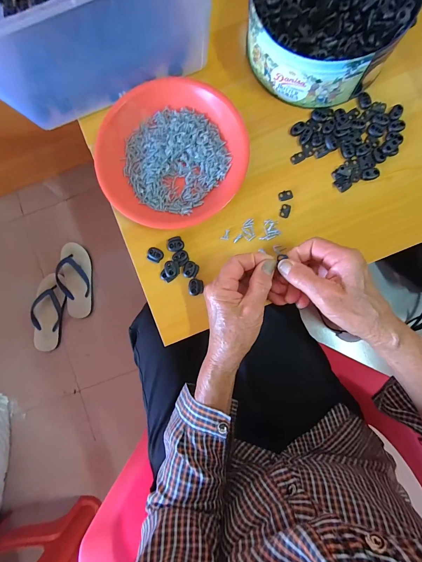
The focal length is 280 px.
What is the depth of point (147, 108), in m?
0.357
